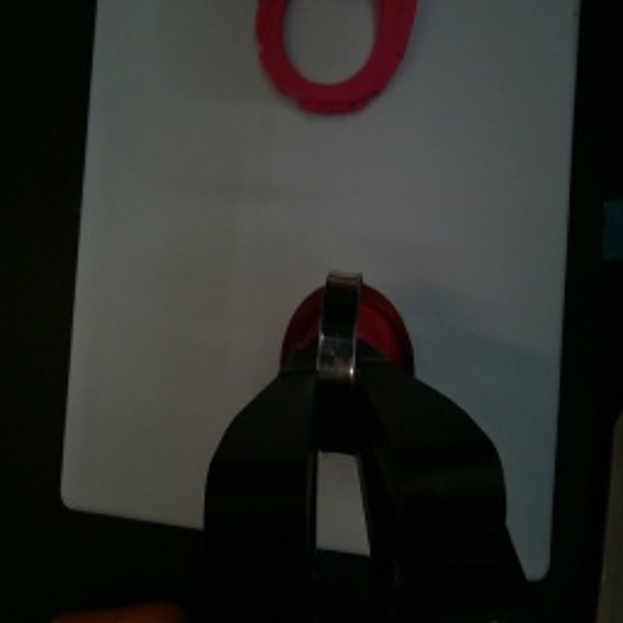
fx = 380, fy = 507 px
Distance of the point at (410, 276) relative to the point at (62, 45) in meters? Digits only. 0.23
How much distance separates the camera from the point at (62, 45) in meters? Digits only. 0.23
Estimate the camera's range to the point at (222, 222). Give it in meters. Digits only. 0.22
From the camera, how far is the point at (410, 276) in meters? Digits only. 0.21
